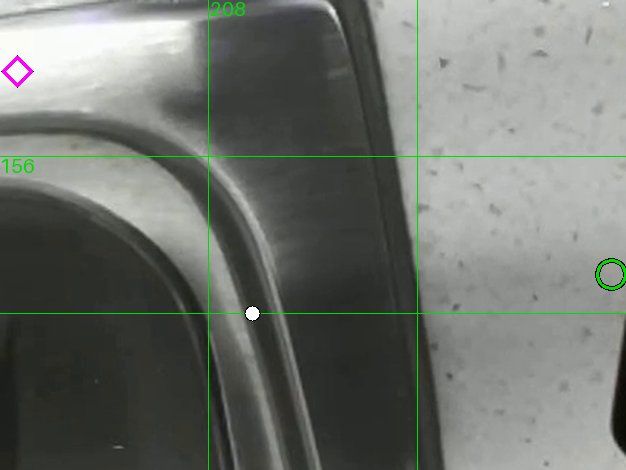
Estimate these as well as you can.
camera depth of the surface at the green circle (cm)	26.3
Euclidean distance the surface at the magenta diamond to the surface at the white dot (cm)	7.6
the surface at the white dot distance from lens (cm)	25.6
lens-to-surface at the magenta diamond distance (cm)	22.4
